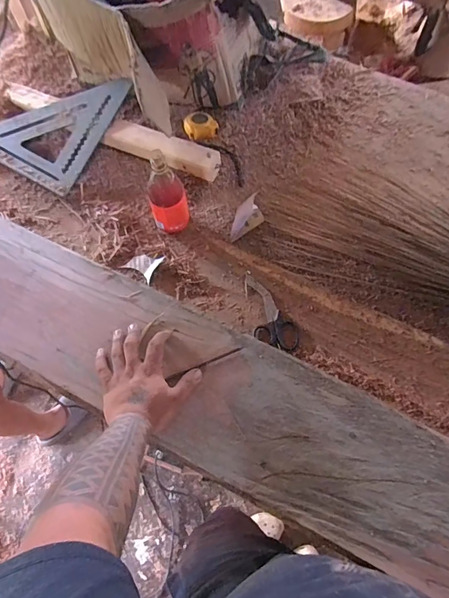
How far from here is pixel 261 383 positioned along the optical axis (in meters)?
0.64

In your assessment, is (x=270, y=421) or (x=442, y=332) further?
(x=442, y=332)

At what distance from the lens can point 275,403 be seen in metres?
0.62

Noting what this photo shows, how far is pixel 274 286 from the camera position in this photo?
0.81 m

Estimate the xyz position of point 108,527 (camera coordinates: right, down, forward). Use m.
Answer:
(-0.102, 0.202, 0.328)

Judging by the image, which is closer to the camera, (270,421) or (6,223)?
(270,421)

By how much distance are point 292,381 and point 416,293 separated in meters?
0.35

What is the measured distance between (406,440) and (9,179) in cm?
96.2

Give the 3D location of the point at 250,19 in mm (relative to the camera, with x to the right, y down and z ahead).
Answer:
(54, -562, 914)

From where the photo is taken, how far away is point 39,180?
3.025 feet

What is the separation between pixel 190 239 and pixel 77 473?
0.57m

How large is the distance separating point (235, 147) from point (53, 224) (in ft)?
1.42

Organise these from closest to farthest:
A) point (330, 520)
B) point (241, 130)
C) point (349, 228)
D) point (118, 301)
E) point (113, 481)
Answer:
point (113, 481) → point (330, 520) → point (118, 301) → point (349, 228) → point (241, 130)

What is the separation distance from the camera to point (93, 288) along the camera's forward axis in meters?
0.71

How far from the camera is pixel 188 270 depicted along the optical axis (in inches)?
32.48

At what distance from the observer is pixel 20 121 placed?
3.183 feet

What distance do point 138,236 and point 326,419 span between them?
0.53 meters

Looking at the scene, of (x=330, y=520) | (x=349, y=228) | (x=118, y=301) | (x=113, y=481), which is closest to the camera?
(x=113, y=481)

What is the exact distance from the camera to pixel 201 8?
754 mm

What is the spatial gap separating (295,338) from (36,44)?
96.1cm

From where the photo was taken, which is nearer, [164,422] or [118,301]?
[164,422]

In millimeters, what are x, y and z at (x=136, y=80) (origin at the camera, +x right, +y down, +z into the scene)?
(-145, -352, 718)

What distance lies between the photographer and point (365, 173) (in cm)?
95.2
